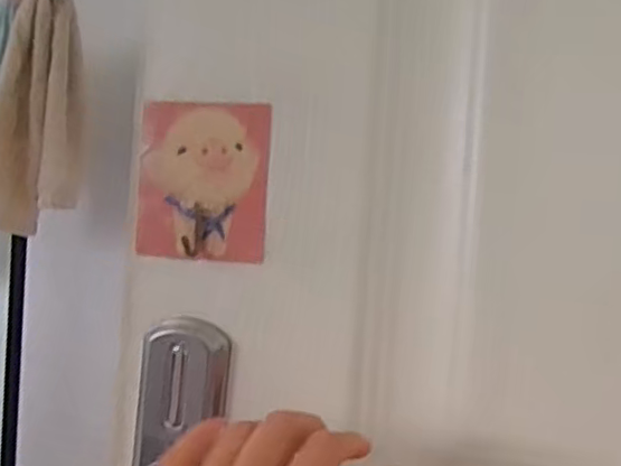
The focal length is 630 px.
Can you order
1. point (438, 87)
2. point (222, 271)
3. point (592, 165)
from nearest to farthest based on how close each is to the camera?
point (592, 165), point (438, 87), point (222, 271)

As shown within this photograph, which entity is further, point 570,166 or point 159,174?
point 159,174

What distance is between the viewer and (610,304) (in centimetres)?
28.6

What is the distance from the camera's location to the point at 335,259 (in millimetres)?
335

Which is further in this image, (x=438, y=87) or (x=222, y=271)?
(x=222, y=271)

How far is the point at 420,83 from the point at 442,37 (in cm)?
2.6

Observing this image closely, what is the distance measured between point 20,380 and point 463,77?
3.170 ft

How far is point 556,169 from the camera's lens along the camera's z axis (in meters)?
0.294

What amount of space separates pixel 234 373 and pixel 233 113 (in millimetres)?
141

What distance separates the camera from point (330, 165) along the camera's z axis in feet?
1.104

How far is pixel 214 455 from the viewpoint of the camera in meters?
0.267

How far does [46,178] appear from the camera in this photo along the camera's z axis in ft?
3.322

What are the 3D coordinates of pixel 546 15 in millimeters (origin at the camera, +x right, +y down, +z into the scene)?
(117, -108, 299)

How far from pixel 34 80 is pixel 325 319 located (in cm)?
76.9

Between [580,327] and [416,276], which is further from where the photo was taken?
[416,276]

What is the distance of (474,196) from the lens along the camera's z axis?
31.0 centimetres

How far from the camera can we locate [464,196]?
0.312 metres

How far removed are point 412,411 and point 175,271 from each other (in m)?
0.150

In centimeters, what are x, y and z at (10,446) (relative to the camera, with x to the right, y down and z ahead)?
(-45.8, 33.3, 105.2)

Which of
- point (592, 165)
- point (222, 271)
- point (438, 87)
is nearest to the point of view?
point (592, 165)

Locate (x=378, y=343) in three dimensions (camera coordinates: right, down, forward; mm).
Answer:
(37, 58, 329)

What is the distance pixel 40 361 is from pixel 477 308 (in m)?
0.936

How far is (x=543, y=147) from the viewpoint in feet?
0.977
